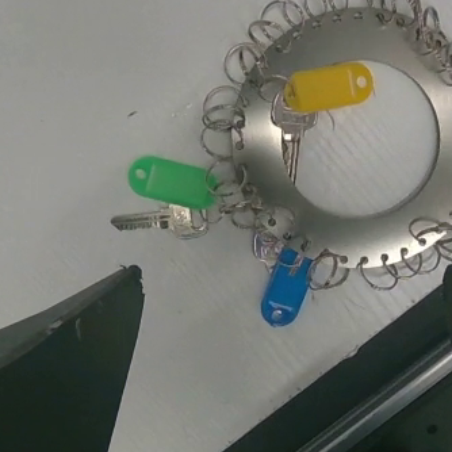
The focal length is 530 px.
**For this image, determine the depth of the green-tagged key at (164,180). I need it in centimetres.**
Roughly 28.3 centimetres.

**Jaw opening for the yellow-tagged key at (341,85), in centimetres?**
About 2.2 centimetres, judging by the image.

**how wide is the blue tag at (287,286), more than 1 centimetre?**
Yes

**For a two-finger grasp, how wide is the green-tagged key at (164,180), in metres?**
Looks like 0.022 metres.

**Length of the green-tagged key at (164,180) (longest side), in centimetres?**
4.6 centimetres or so.

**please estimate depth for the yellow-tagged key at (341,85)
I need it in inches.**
Roughly 11.1 inches from the viewpoint.

